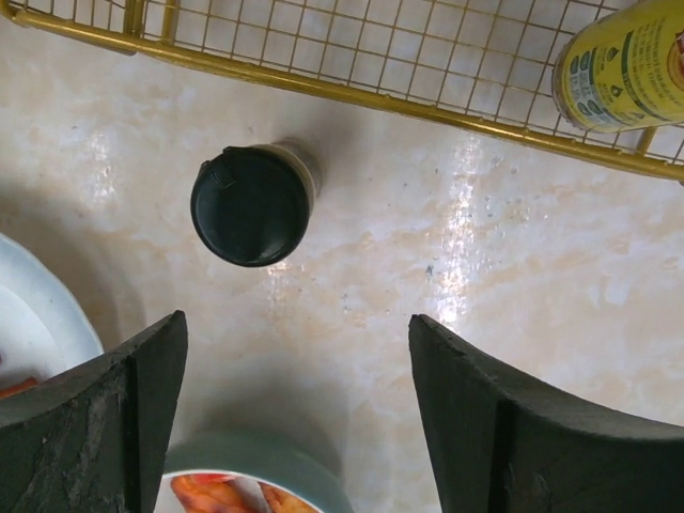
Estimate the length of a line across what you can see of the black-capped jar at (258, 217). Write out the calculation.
True size: about 4.1 cm
Edge pixels: (250, 146), (264, 266)
Size in the image = sqrt((264 - 250)^2 + (266 - 146)^2) = 121 px
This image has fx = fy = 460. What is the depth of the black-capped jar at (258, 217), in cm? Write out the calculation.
Distance = focal length * true size / size in the image = 460 * 4.1 / 121 = 15.6 cm
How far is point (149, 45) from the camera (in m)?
0.13
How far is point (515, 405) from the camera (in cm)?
7.8
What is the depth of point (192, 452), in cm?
24.5
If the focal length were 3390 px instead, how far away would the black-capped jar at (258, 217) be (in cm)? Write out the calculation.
Distance = focal length * true size / size in the image = 3390 * 4.1 / 121 = 114.9 cm
